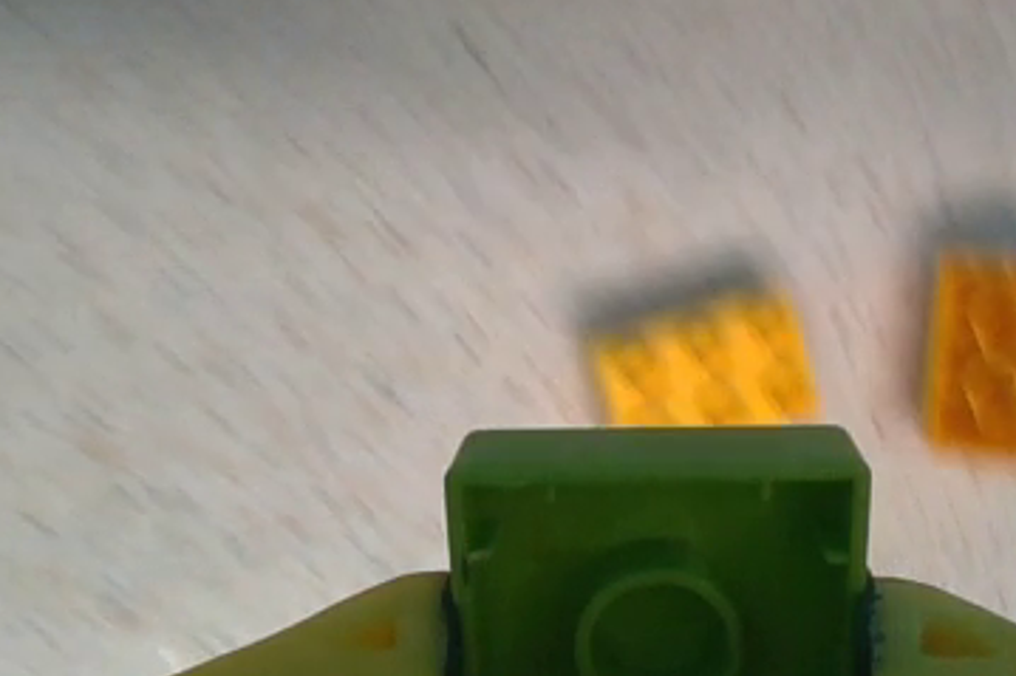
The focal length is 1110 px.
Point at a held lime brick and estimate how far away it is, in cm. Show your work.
Position in the image: (657, 558)
Opposite edges: (451, 674), (867, 674)
Apparent span = 867 - 451 = 416 px
True span ≈ 2.8 cm
Distance from the camera = focal length × true span / apparent span = 1110 × 2.8 / 416 = 7.5 cm
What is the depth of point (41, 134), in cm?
22.3
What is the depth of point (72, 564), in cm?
22.4
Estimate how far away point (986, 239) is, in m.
0.290
